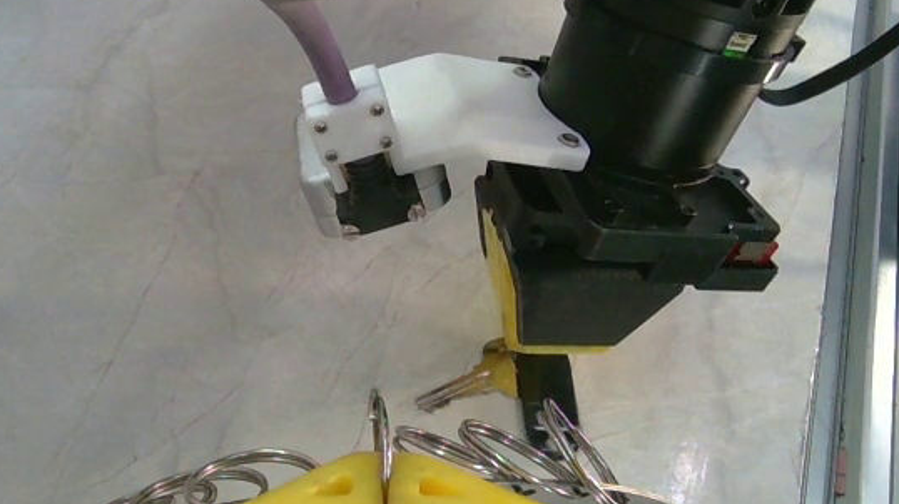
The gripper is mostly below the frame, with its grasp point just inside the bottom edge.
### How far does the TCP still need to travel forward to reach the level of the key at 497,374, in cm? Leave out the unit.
14.1

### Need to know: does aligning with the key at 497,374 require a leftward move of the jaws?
No.

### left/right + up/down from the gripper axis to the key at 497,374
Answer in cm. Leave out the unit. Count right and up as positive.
[4.5, -8.7]

